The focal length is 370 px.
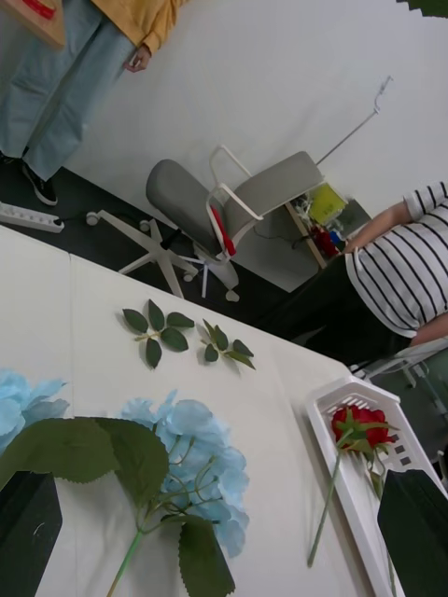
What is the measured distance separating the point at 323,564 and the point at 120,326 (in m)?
0.43

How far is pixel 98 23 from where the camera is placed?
1294 mm

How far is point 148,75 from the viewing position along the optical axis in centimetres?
168.3

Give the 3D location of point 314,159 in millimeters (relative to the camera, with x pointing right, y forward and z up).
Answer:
(563, 2231, 857)

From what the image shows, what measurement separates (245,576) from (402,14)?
2.30 meters

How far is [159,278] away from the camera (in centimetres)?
195.2

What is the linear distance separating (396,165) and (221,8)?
1495mm

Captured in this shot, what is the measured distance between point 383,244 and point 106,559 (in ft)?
3.99

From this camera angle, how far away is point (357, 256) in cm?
130.3

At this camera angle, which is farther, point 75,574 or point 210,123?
point 210,123

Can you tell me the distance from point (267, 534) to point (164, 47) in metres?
1.86

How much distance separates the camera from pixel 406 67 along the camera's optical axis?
1.93 meters

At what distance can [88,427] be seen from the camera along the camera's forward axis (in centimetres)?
26.9

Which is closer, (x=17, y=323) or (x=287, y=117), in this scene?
(x=17, y=323)

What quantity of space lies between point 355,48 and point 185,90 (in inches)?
34.45

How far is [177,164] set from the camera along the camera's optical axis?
73.17 inches

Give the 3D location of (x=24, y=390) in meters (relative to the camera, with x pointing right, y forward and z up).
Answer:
(-0.147, 0.270, -0.068)

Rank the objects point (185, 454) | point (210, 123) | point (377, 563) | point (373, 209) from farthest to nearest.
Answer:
1. point (373, 209)
2. point (210, 123)
3. point (377, 563)
4. point (185, 454)

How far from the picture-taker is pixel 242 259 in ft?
9.38

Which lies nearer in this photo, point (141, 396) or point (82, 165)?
point (141, 396)

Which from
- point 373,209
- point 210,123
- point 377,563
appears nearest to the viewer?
point 377,563

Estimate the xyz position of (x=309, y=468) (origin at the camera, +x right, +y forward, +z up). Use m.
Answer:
(0.150, 0.624, -0.292)

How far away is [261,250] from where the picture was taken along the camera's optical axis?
2831 mm
